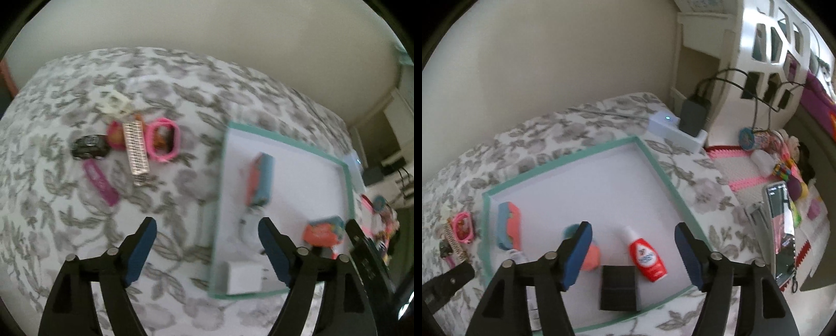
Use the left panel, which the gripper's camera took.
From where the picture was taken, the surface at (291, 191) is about 22.9 centimeters away.
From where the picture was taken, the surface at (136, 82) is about 25.8 centimeters away.
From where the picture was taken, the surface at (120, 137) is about 17.7 centimeters away.
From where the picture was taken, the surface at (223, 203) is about 20.4 centimeters away.
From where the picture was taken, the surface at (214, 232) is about 19.3 centimeters away.
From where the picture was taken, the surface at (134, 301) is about 14.2 centimeters away.
